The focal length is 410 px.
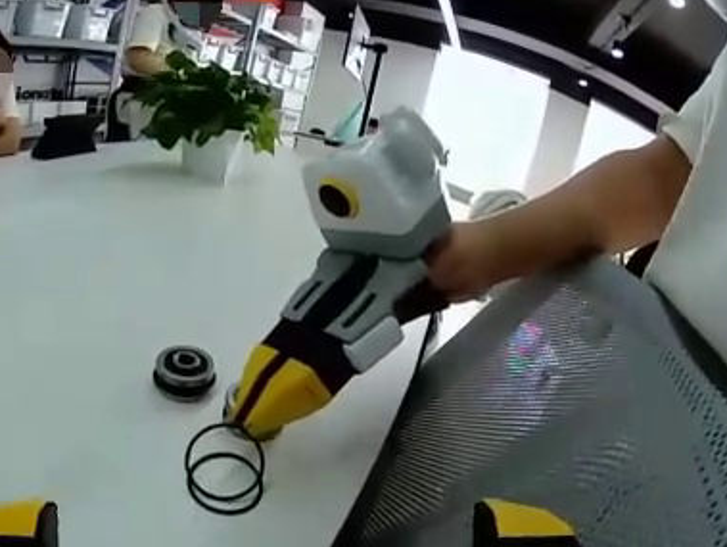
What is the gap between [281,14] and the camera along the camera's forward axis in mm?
4275

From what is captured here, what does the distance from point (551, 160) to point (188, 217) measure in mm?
5919

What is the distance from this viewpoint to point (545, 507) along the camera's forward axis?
14.4 cm

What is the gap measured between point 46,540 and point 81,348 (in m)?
0.23

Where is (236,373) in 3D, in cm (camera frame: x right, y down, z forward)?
(-9.5, 7.5, 28.9)

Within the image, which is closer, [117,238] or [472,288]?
[472,288]

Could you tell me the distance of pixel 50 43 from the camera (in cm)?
148.3

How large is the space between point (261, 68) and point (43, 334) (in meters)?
4.14

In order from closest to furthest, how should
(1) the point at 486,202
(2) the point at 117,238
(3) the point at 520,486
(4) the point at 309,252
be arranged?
(3) the point at 520,486, (2) the point at 117,238, (4) the point at 309,252, (1) the point at 486,202

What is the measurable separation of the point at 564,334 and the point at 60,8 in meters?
2.61

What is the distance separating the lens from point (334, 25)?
539.2 cm

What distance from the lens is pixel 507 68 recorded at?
205.62 inches

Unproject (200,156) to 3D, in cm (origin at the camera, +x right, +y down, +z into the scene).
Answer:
(-37.0, -28.6, 87.2)

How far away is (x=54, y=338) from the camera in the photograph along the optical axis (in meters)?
0.24

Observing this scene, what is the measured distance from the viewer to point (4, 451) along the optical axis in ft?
0.47

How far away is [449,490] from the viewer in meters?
0.21

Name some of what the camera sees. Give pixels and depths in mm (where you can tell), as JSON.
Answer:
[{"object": "potted plant", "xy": [204, 100], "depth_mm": 802}, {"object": "metal wheel", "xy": [187, 371], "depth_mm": 244}, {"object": "rubber rings", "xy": [223, 471]}]

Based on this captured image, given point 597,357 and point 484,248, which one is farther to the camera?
point 484,248
